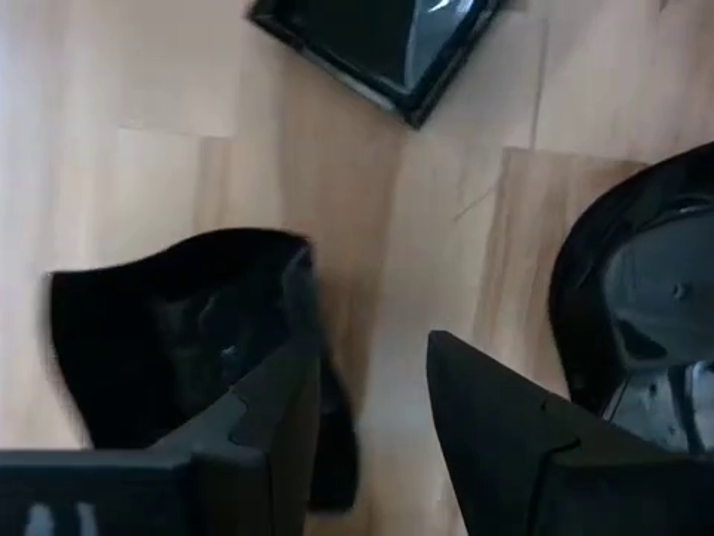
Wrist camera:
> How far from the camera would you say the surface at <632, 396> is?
~14.2 cm
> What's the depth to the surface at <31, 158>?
~17.1 cm
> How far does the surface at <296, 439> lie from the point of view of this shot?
~7.4 cm
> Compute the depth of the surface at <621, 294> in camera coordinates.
~14.7 cm
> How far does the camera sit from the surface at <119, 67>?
~16.3 cm
